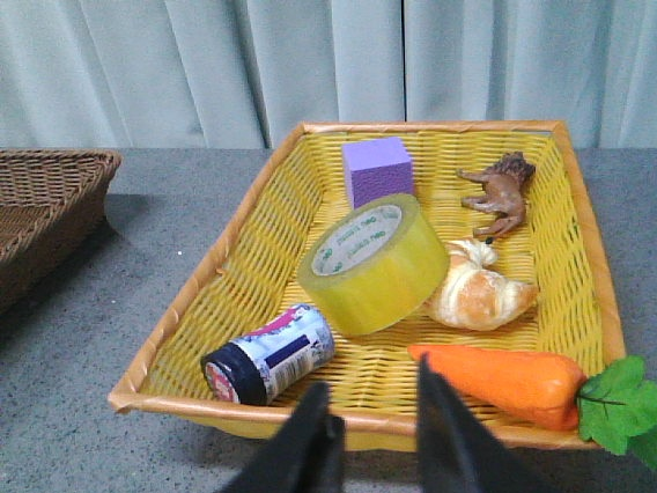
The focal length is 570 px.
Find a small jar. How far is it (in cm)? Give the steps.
Location: (268, 354)
Edges: (214, 392), (329, 327)
Size in pixels = √((329 − 214)² + (392 − 327)²) = 132 px
Physical size ≈ 8.6 cm
Distance = focal length × physical size ÷ size in pixels = 570 × 8.6 ÷ 132 = 37.1 cm
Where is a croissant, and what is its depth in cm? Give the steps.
Location: (480, 296)
Edges: (446, 277), (532, 307)
Size in pixels = √((532 − 446)² + (307 − 277)²) = 91 px
Physical size ≈ 6.7 cm
Distance = focal length × physical size ÷ size in pixels = 570 × 6.7 ÷ 91 = 42.0 cm
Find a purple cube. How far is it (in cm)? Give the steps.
Location: (378, 170)
Edges: (345, 176), (411, 167)
Size in pixels = √((411 − 345)² + (176 − 167)²) = 67 px
Physical size ≈ 6.4 cm
Distance = focal length × physical size ÷ size in pixels = 570 × 6.4 ÷ 67 = 54.4 cm
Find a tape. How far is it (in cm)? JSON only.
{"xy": [376, 263], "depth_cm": 39.2}
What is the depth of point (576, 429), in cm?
29.7
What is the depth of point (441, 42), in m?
0.68
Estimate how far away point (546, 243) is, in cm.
49.2
